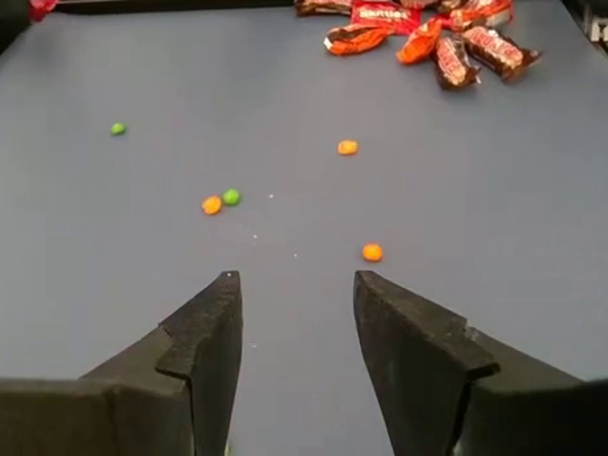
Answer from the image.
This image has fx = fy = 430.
vertical fingertip jog to the red candy wrapper at column 508, row 59 in wrist frame (centimetres; positive means down): -7
the red candy wrapper at column 508, row 59 sideways distance from gripper (centimetres; use signs: + is left): -24
the red candy wrapper at column 508, row 59 approach depth from fingertips (centimetres): 36
